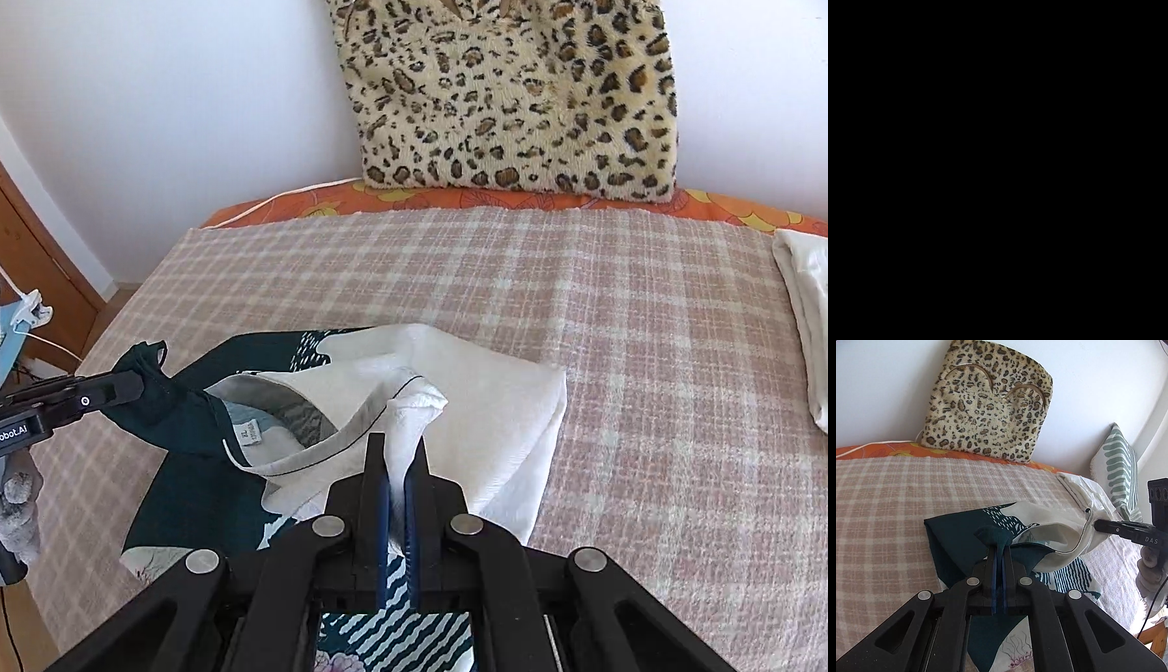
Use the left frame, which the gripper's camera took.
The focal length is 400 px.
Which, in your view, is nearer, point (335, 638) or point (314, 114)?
point (335, 638)

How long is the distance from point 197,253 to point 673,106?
2.093 feet

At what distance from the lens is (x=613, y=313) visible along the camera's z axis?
26.1 centimetres

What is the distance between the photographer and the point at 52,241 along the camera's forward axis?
1.18m

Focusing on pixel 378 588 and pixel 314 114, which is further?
pixel 314 114

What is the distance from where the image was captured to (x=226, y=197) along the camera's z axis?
755 millimetres

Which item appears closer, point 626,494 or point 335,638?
point 335,638

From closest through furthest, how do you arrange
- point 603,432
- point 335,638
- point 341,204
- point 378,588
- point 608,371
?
point 378,588 → point 335,638 → point 603,432 → point 608,371 → point 341,204

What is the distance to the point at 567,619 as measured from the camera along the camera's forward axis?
0.199ft

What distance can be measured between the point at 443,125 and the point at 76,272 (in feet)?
5.88

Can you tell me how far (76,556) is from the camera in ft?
0.75

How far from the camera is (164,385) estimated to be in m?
0.21

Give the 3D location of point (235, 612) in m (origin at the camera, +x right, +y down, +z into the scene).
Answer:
(-0.034, 0.054, 0.059)

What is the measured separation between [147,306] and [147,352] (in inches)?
14.09

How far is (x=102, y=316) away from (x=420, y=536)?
1.92 m

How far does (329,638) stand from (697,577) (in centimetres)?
19.2

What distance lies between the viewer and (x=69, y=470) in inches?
12.20

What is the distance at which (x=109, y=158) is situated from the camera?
2.598 feet

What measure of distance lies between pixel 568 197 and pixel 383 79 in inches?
9.56

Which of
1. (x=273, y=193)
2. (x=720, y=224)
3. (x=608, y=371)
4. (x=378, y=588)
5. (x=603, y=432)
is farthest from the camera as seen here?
(x=273, y=193)

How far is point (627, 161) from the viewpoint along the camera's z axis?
32.0 cm

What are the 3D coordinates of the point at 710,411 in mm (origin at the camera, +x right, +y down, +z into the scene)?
(181, 44, 193)

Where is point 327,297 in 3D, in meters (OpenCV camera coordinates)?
(-0.078, -0.035, 0.358)
